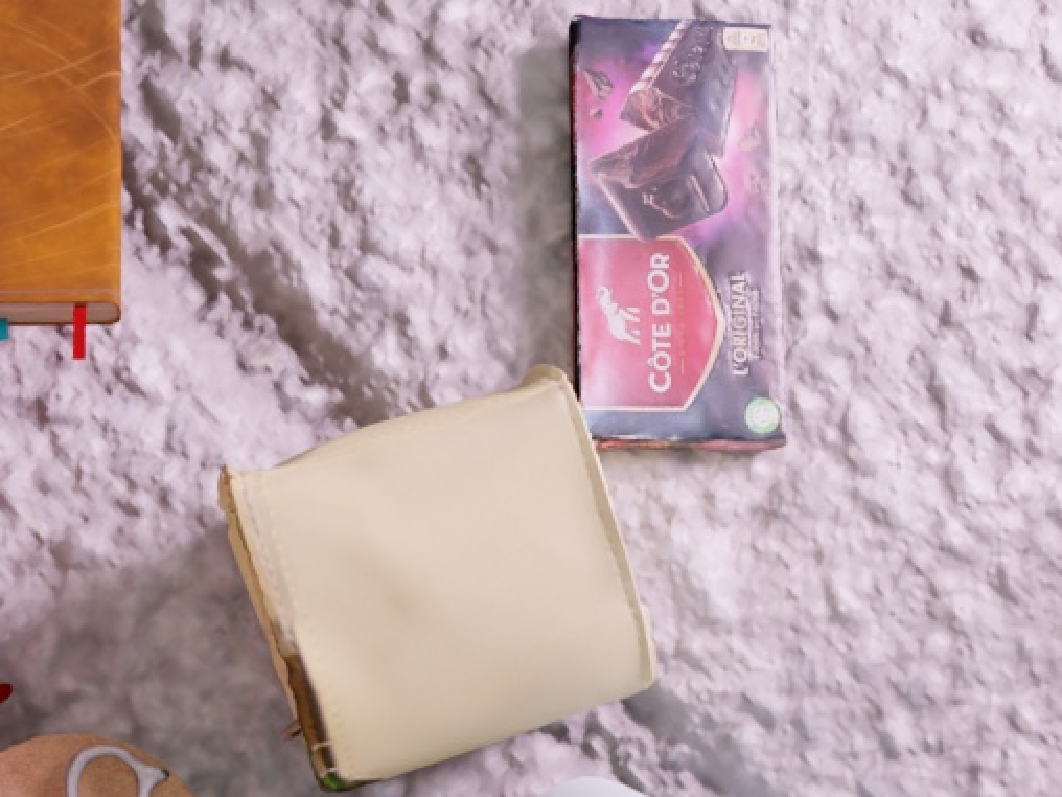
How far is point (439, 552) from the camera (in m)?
0.573
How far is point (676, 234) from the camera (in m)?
0.657
